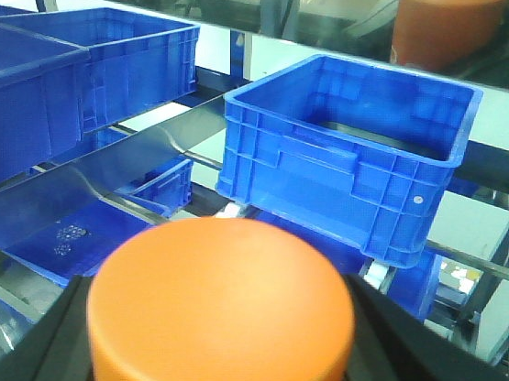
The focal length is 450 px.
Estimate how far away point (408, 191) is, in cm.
57.2
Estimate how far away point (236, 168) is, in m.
0.701
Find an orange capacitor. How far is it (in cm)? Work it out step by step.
Position in the image: (220, 320)
Endpoints: (87, 319), (353, 319)
Size in pixels = 353 - 87 = 266 px
Real size ≈ 4.7 cm
Distance = focal length · real size / size in pixels = 450 · 4.7 / 266 = 8.0 cm
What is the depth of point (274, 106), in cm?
81.3
